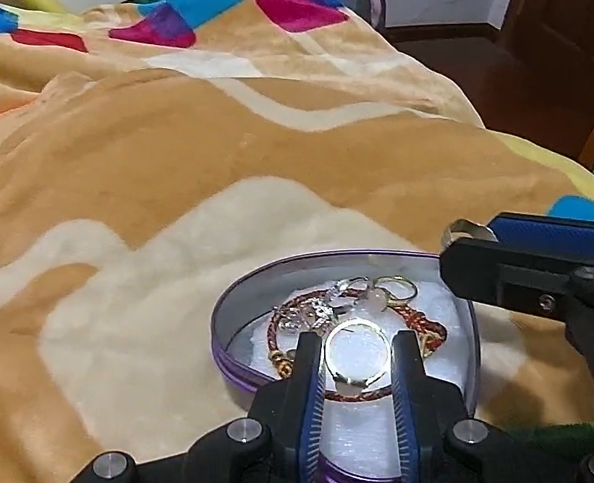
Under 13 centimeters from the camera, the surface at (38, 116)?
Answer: no
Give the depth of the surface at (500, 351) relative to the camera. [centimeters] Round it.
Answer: 18 centimeters
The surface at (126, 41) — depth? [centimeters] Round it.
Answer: 52 centimeters
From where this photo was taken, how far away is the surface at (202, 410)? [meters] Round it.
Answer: 0.16 meters
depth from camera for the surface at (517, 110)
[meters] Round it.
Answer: 1.51 meters
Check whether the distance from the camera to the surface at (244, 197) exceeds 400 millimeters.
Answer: no
